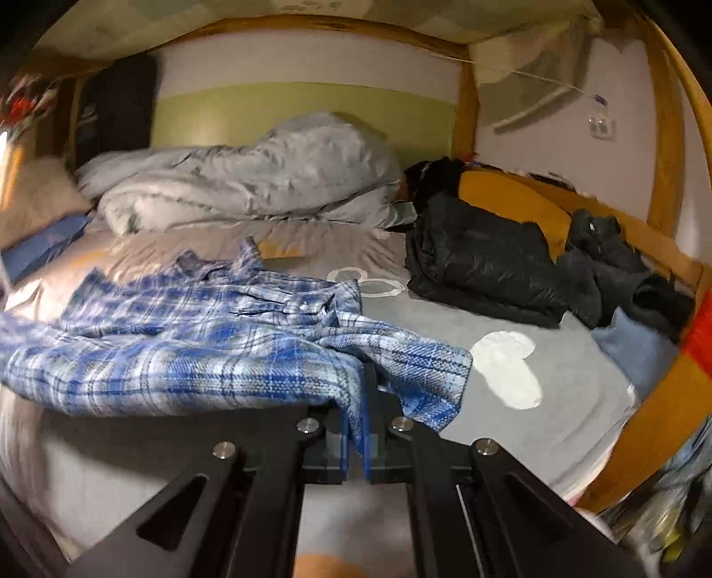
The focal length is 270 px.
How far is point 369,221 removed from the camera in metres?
0.79

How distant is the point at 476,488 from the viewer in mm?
56

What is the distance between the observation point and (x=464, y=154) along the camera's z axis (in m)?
1.13

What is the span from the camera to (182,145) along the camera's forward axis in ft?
2.93

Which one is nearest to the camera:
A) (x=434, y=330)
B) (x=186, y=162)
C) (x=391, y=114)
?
(x=434, y=330)

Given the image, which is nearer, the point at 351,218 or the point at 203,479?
the point at 203,479

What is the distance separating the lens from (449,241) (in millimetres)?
382

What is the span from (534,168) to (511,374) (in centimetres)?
91.2

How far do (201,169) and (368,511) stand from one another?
1.02 meters

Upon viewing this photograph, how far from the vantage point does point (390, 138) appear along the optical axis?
1082 millimetres

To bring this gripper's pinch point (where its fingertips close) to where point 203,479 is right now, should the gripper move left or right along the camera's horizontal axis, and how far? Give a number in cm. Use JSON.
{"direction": "left", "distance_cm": 4.0}

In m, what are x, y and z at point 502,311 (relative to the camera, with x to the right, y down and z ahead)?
(0.231, 0.018, 0.381)

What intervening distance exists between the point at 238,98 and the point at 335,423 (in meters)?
1.29

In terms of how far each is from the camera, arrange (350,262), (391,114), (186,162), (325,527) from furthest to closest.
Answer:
(391,114)
(186,162)
(350,262)
(325,527)

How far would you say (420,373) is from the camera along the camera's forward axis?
0.14 meters

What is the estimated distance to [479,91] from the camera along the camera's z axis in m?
0.84

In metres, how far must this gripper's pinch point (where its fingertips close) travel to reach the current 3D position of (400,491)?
0.14

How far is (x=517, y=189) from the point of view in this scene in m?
0.67

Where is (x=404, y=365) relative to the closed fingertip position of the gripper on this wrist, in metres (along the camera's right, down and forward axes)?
(0.027, 0.000, 0.019)

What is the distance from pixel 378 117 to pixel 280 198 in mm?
679

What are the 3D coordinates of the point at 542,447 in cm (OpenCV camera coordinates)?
(19.2, 14.9, 19.8)

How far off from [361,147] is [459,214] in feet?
1.57

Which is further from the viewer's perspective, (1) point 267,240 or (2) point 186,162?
(2) point 186,162

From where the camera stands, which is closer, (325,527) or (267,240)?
(325,527)

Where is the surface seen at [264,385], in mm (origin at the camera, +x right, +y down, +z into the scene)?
(-37, 35, 105)

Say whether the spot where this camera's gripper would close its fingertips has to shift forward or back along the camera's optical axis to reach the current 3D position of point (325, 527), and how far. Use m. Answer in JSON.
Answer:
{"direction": "forward", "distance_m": 0.027}

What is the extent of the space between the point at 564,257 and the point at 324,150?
0.70 metres
